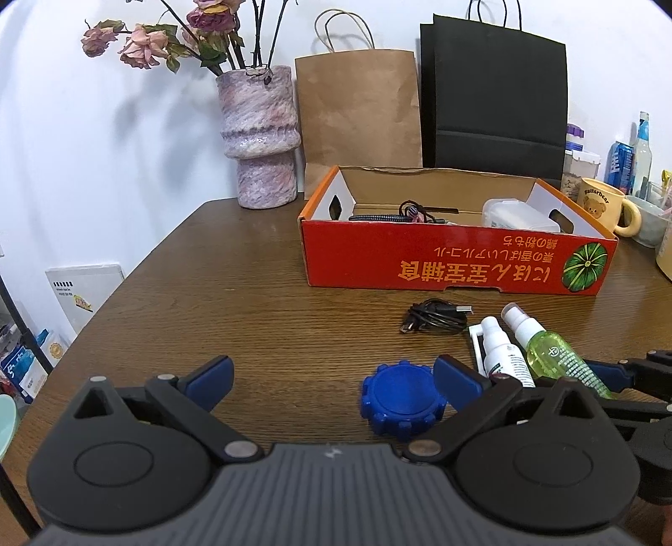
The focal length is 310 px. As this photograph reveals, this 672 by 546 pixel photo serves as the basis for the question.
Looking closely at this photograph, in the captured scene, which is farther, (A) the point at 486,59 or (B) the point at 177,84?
(B) the point at 177,84

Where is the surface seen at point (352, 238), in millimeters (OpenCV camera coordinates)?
(15, -36, 268)

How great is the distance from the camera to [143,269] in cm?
36.6

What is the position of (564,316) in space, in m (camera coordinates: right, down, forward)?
(0.222, 0.035, 0.241)

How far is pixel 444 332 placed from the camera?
24.0 cm

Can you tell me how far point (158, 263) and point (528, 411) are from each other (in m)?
0.429

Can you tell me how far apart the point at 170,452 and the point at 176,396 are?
3.0cm

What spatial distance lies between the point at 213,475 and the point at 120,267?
35.48 inches

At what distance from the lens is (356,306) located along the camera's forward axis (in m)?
0.278

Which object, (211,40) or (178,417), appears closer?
(178,417)

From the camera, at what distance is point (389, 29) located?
424 mm

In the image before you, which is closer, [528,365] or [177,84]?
[528,365]

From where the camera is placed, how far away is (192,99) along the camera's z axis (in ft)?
1.667

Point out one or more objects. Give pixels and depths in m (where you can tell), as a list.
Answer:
- black paper bag [496, 101]: 0.390 m
- blue gear-shaped lid [401, 399]: 0.173 m
- white container [519, 214]: 0.304 m
- brown paper bag [357, 118]: 0.467 m
- red cardboard box [458, 265]: 0.267 m
- coiled black cable [437, 321]

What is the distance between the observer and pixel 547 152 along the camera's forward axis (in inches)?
16.41

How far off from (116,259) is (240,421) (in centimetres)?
78.4

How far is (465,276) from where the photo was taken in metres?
0.274

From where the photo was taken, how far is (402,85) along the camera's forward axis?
0.436 meters
